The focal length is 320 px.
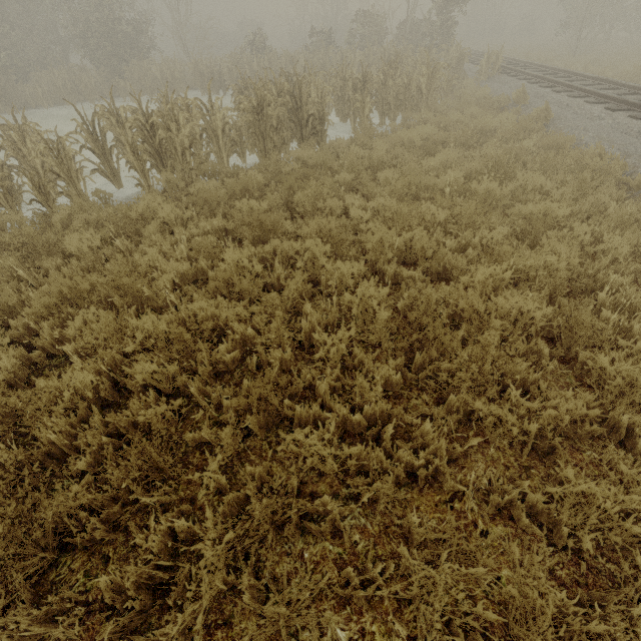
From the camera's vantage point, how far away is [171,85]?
62.0ft

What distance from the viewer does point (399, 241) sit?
4758 millimetres

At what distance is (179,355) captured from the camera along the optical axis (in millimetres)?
3361

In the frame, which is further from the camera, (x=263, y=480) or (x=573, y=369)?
(x=573, y=369)

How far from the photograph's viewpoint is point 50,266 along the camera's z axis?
16.9 feet

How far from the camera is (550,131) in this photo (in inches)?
351

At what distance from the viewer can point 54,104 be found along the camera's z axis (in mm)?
19656

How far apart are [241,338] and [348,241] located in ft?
7.33

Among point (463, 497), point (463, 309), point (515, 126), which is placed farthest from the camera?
point (515, 126)

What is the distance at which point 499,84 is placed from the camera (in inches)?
541

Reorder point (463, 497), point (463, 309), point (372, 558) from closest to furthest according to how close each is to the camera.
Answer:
point (372, 558) < point (463, 497) < point (463, 309)

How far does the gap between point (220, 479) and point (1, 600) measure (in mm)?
1469

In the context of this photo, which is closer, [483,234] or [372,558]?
[372,558]

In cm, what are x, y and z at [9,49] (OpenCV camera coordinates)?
(-1924, -1676, 1983)

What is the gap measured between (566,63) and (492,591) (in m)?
23.6

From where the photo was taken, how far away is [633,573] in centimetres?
216

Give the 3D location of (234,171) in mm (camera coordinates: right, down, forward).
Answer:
(-2060, -3578, 7711)

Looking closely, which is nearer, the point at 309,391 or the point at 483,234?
the point at 309,391

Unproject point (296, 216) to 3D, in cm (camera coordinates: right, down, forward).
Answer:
(-44, -194, 601)

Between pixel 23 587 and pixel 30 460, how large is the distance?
1.01m

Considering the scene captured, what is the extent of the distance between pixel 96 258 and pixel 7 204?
3.35 meters

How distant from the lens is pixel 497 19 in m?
34.3
